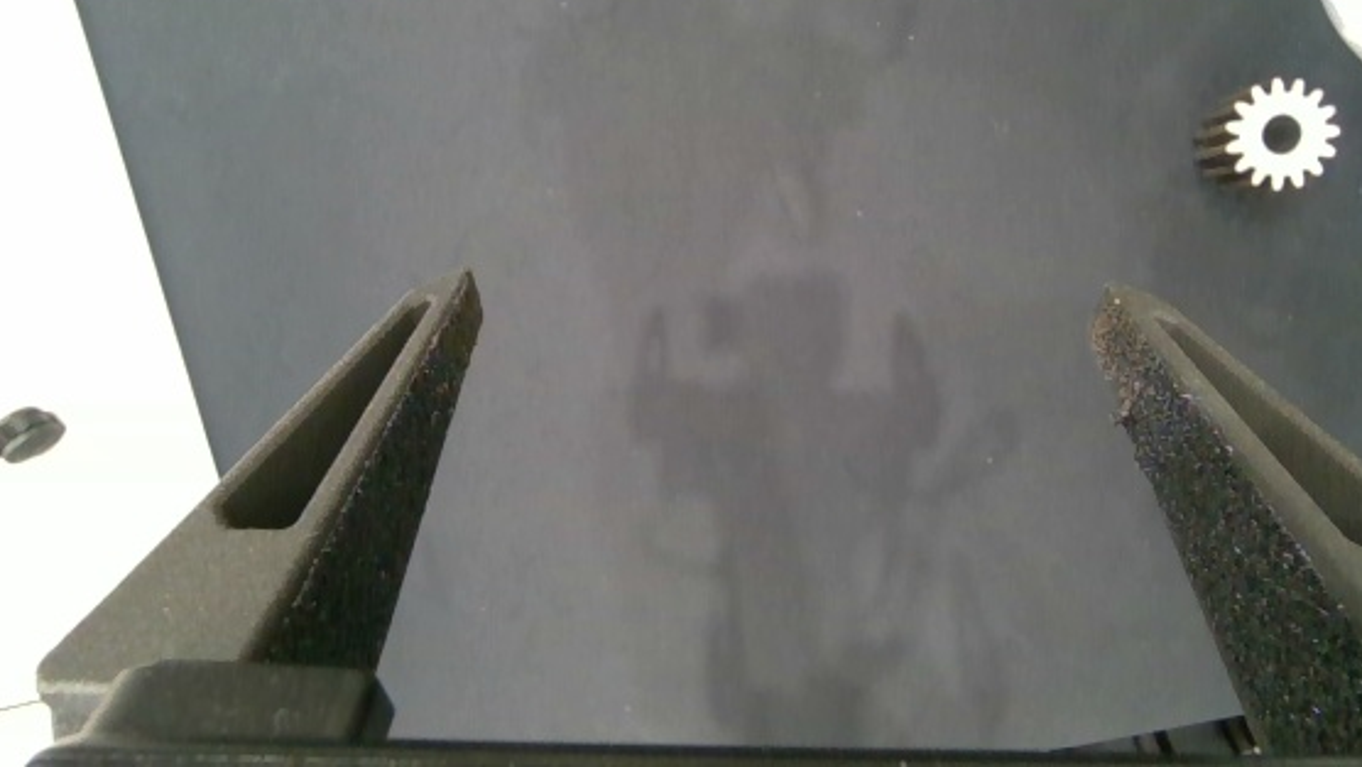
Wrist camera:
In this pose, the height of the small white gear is 0.022 meters.
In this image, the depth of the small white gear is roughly 0.319 meters.
